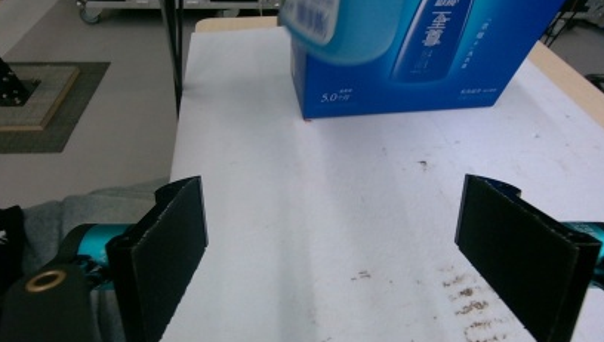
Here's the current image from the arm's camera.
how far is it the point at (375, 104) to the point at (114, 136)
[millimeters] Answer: 1283 mm
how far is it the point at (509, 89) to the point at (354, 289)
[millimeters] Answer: 370 mm
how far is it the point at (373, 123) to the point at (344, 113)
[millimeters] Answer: 37 mm
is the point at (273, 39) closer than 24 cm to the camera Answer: no
